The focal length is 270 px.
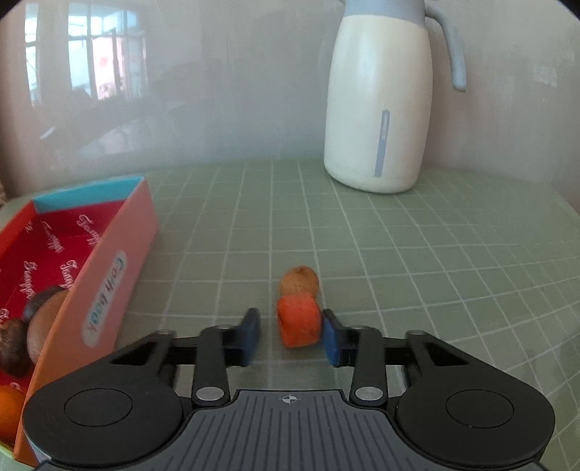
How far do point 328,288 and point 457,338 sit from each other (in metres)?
0.102

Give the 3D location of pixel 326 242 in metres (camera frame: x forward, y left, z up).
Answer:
(0.237, -0.032, 0.007)

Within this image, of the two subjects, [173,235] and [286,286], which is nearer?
[286,286]

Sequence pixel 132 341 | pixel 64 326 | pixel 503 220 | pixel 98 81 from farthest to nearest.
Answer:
pixel 98 81
pixel 503 220
pixel 132 341
pixel 64 326

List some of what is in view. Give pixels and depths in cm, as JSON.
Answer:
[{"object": "orange fruit", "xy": [299, 319], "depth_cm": 13.9}, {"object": "tall cream thermos jug", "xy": [378, 108], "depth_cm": 24.4}, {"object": "brown round fruit", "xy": [299, 280], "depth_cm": 16.7}]

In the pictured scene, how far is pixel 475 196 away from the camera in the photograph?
1.038ft

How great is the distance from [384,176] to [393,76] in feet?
0.375

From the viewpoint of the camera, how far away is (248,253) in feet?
0.737

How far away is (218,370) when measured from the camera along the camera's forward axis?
71 mm

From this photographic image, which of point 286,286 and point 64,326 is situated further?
point 286,286

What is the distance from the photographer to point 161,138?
37.9 cm

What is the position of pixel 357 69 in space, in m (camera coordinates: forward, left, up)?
(0.231, -0.071, 0.189)

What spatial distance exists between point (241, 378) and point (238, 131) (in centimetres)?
35.6

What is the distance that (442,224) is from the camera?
0.261 meters

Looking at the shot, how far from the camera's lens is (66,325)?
0.097 m

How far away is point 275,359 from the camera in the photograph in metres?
0.149

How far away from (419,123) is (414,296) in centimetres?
20.1

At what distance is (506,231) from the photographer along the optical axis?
254 millimetres
